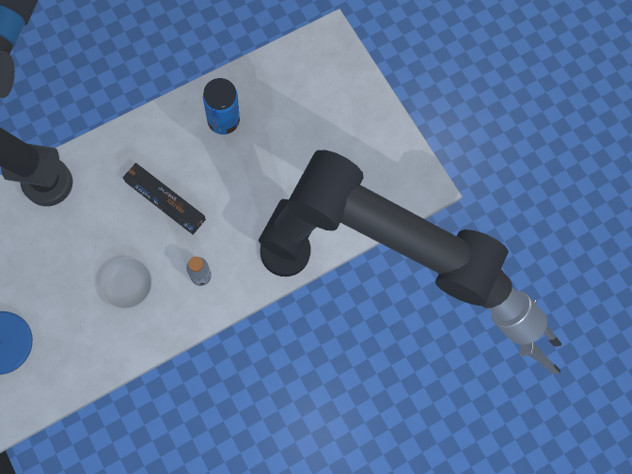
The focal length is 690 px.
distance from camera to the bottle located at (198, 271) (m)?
The camera is 1.42 metres from the bottle located at (198, 271).
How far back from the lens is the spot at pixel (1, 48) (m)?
It's 1.25 metres away.
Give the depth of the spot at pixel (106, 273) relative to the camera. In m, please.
Roughly 1.50 metres.
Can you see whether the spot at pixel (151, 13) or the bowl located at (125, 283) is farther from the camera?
The spot at pixel (151, 13) is further away.
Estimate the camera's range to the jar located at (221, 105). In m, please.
Depth: 1.48 metres.
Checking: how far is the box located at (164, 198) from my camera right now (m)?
That's 1.53 metres.
